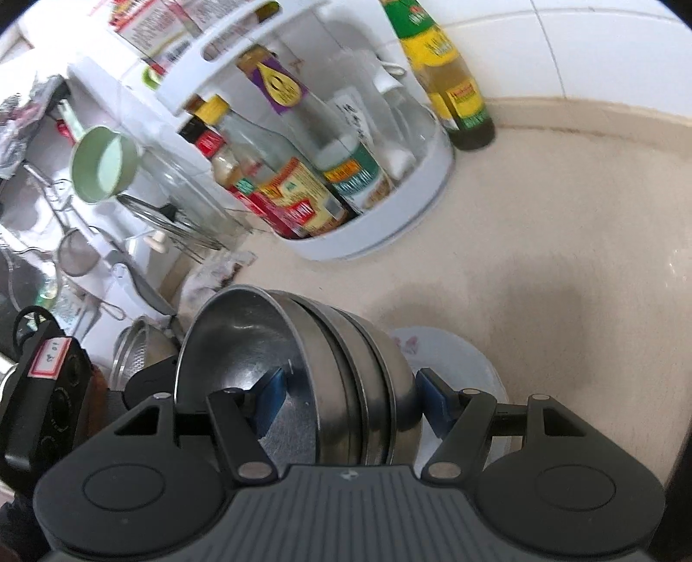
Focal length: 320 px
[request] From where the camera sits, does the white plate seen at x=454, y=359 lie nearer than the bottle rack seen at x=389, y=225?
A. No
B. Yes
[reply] B. Yes
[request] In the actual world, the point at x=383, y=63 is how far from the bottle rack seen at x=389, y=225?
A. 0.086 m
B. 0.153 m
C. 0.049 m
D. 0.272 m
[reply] D. 0.272 m
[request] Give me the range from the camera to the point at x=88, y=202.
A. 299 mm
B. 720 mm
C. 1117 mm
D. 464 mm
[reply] D. 464 mm
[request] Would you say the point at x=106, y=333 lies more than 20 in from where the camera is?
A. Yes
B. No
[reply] A. Yes
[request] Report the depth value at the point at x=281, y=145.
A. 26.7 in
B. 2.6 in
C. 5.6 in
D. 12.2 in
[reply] D. 12.2 in
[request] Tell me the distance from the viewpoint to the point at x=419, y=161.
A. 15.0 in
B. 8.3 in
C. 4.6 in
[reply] A. 15.0 in
